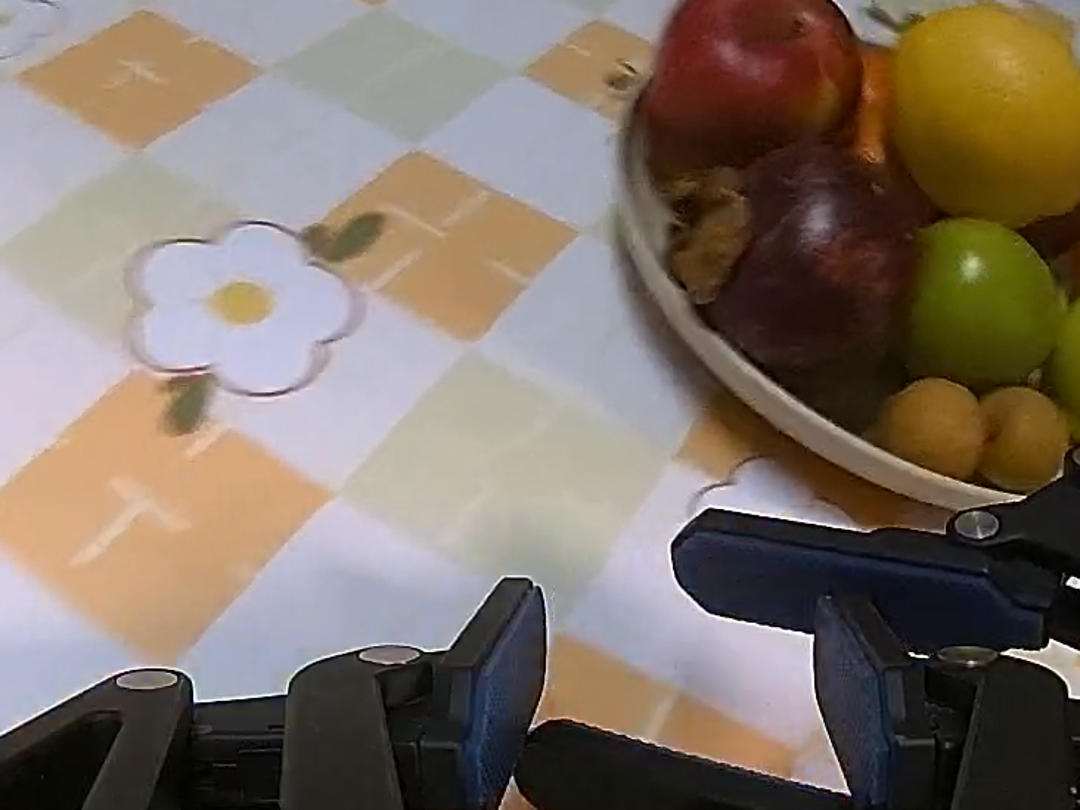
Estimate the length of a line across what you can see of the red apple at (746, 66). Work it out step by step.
Physical size ≈ 6.3 cm
Edges: (636, 101), (854, 33)
Apparent size = sqrt((854 - 636)^2 + (101 - 33)^2) = 228 px
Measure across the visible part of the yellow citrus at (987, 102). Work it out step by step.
Physical size ≈ 6.2 cm
Edges: (941, 10), (1047, 221)
Apparent size = sqrt((1047 - 941)^2 + (221 - 10)^2) = 236 px
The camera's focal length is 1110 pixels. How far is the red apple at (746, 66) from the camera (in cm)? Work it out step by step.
Depth = focal length * physical size / apparent size = 1110 * 6.3 / 228 = 30.7 cm
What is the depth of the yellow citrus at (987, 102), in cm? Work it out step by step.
Depth = focal length * physical size / apparent size = 1110 * 6.2 / 236 = 29.2 cm
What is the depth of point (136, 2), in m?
0.312
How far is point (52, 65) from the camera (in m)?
0.280
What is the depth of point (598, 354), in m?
0.270
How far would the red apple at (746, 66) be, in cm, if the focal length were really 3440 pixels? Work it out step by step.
Depth = focal length * physical size / apparent size = 3440 * 6.3 / 228 = 95.1 cm
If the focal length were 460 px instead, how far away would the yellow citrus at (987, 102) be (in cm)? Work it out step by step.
Depth = focal length * physical size / apparent size = 460 * 6.2 / 236 = 12.1 cm
